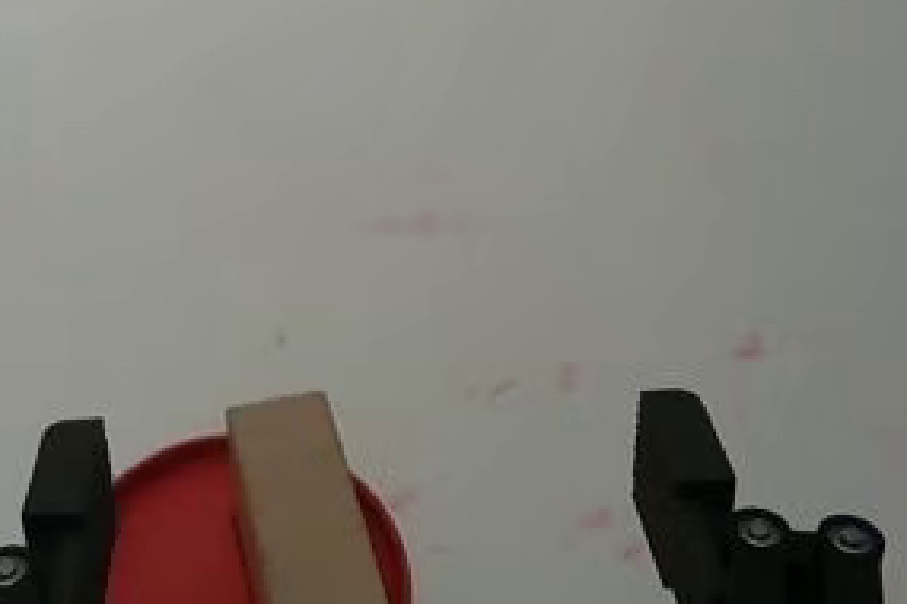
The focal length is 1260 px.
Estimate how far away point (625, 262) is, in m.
0.30
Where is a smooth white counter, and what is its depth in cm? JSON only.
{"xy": [854, 125], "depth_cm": 33.6}
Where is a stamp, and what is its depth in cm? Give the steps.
Position in the image: (303, 551)
Edge pixels: (251, 563), (370, 539)
Span in the image = sqrt((370 - 251)^2 + (563 - 539)^2) = 121 px
True span: about 2.0 cm
Distance from the camera = focal length * true span / span in the image = 1260 * 2.0 / 121 = 20.8 cm
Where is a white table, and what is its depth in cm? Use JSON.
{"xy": [759, 90], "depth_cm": 34.6}
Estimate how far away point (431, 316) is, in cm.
28.8
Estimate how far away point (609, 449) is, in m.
0.26
